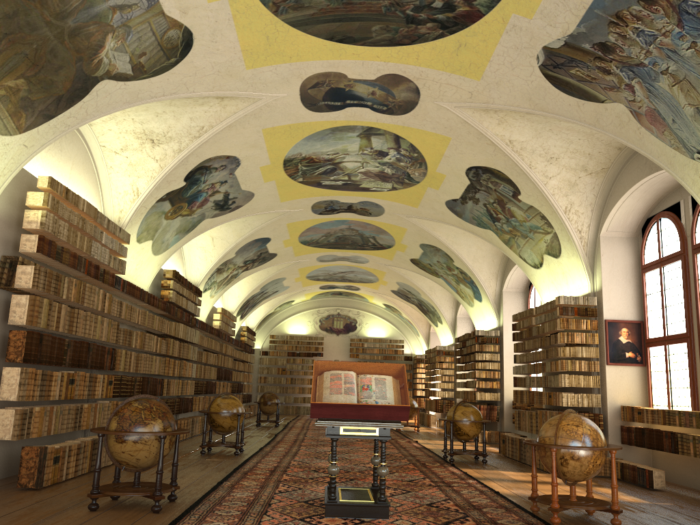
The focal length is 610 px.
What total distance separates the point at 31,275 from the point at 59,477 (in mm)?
3166

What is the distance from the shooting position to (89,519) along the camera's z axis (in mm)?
7122

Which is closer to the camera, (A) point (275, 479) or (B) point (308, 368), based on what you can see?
(A) point (275, 479)

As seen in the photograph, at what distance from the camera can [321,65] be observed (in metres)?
11.2

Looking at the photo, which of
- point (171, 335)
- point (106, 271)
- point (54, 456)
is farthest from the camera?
point (171, 335)

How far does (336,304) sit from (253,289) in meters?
11.1

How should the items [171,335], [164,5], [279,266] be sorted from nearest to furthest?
[164,5] → [171,335] → [279,266]

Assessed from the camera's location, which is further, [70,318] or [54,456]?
[70,318]

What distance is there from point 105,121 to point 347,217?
404 inches

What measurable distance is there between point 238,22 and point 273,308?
2794cm

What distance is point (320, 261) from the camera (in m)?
28.2

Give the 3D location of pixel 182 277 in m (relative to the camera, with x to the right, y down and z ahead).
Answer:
(-5.05, 0.08, 18.30)

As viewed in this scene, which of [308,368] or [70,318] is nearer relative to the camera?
[70,318]

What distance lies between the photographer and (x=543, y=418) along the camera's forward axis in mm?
14306

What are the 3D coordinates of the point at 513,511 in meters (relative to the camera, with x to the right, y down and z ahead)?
(2.25, 3.27, 8.36)

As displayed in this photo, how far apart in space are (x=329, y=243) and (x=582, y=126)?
15014mm

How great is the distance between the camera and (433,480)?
36.4ft

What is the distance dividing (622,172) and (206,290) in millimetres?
15141

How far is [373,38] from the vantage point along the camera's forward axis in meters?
10.3

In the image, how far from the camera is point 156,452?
25.8 feet

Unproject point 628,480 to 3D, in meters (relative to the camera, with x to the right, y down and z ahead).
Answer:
(5.40, 4.00, 11.75)

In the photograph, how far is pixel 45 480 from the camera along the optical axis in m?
8.99

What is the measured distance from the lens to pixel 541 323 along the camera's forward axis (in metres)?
15.1
